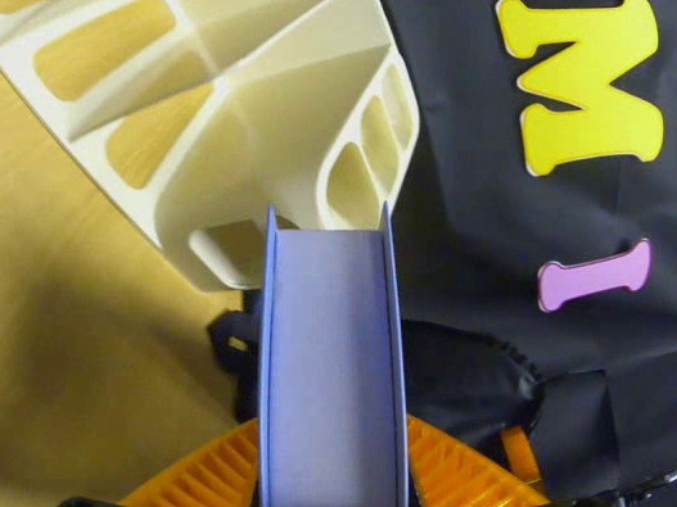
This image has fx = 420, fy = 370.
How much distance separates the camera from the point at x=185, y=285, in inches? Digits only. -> 12
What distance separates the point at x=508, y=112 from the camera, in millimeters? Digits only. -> 585
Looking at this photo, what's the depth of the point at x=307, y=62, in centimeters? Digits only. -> 34
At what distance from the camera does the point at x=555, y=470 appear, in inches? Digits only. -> 35
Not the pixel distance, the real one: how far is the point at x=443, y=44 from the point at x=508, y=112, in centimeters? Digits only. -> 17
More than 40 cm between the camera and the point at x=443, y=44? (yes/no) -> yes
